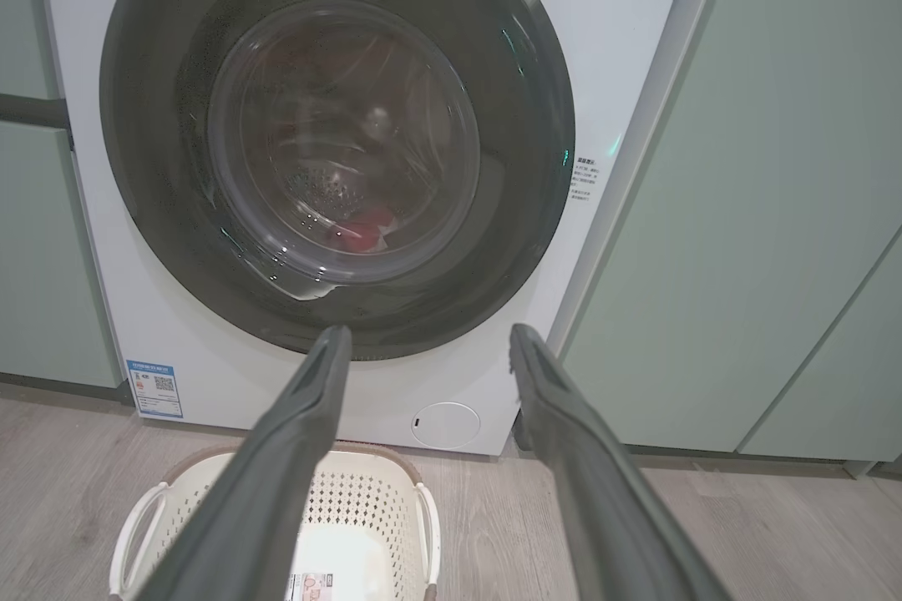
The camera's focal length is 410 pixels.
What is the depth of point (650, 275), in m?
0.55
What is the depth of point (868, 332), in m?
0.64
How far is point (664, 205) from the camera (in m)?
0.51
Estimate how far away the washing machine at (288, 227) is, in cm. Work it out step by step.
Physical span ≈ 60.9 cm
Edge pixels: (89, 227), (589, 227)
Span in the image = 589 - 89 = 500 px
Distance from the camera = focal length · physical span / span in the image = 410 · 60.9 / 500 = 49.9 cm
